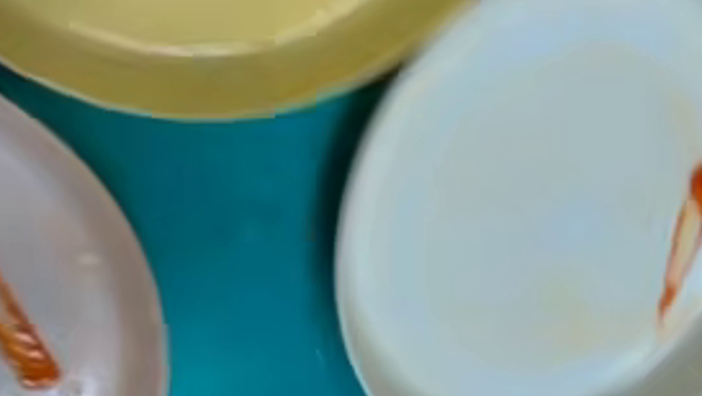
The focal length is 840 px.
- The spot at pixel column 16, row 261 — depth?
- 22.7 cm
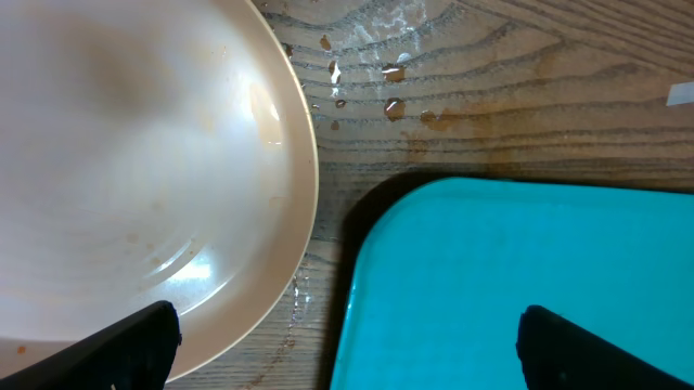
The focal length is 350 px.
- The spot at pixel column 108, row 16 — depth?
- 12.7 cm
